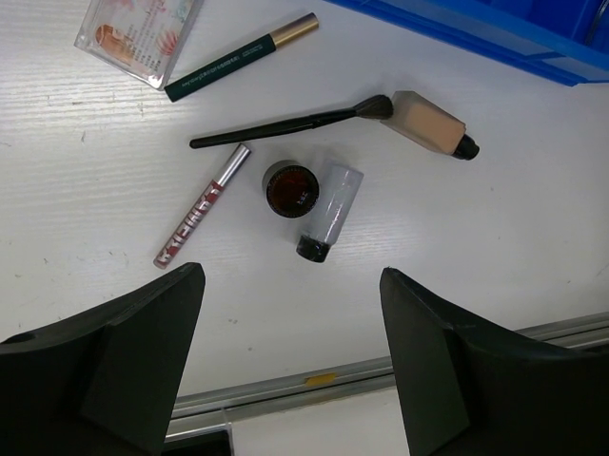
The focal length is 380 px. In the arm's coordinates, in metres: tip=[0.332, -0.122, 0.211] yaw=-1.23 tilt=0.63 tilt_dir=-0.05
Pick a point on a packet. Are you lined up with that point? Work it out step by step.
Packet: at (137, 36)
Spot straight below the gripper: (240, 184)
Gap right in the picture: about -0.070 m
Gap up in the picture: about 0.113 m
Picture right, in the arm's axes = (cos(yaw), sin(yaw)) = (cos(-1.23), sin(-1.23)) = (0.334, -0.942)
Picture up, in the arm's axes = (-sin(yaw), cos(yaw)) = (0.942, 0.334)
Move = gap right * picture right + gap up * picture up = -0.070 * (0.334, -0.942) + 0.113 * (0.942, 0.334) = (0.083, 0.104) m
Goal = tip + move = (0.332, -0.122) + (0.083, 0.104) = (0.415, -0.018) m
Length of the move = sqrt(0.083^2 + 0.104^2) = 0.133 m
Lined up (within 0.02 m)? 0.133 >= 0.02, so no
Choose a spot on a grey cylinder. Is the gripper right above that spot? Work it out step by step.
Grey cylinder: at (329, 209)
Spot straight below the gripper: (240, 184)
Gap right in the picture: about 0.073 m
Gap up in the picture: about -0.021 m
Picture right, in the arm's axes = (cos(yaw), sin(yaw)) = (cos(-1.23), sin(-1.23)) = (0.334, -0.942)
Picture up, in the arm's axes = (-sin(yaw), cos(yaw)) = (0.942, 0.334)
Move = gap right * picture right + gap up * picture up = 0.073 * (0.334, -0.942) + (-0.021) * (0.942, 0.334) = (0.005, -0.076) m
Goal = tip + move = (0.332, -0.122) + (0.005, -0.076) = (0.337, -0.198) m
Length of the move = sqrt(0.005^2 + (-0.076)^2) = 0.076 m
Lined up (within 0.02 m)? 0.076 >= 0.02, so no
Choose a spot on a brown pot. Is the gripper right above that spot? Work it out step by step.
Brown pot: at (289, 188)
Spot straight below the gripper: (240, 184)
Gap right in the picture: about 0.038 m
Gap up in the picture: about -0.001 m
Picture right, in the arm's axes = (cos(yaw), sin(yaw)) = (cos(-1.23), sin(-1.23)) = (0.334, -0.942)
Picture up, in the arm's axes = (-sin(yaw), cos(yaw)) = (0.942, 0.334)
Move = gap right * picture right + gap up * picture up = 0.038 * (0.334, -0.942) + (-0.001) * (0.942, 0.334) = (0.012, -0.036) m
Goal = tip + move = (0.332, -0.122) + (0.012, -0.036) = (0.344, -0.158) m
Length of the move = sqrt(0.012^2 + (-0.036)^2) = 0.038 m
Lined up (within 0.02 m)? 0.038 >= 0.02, so no
